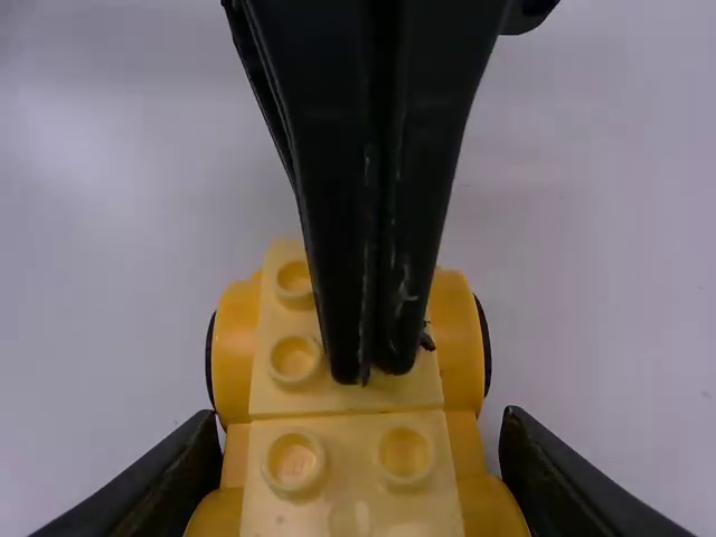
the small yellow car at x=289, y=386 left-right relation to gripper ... left
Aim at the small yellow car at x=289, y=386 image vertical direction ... up
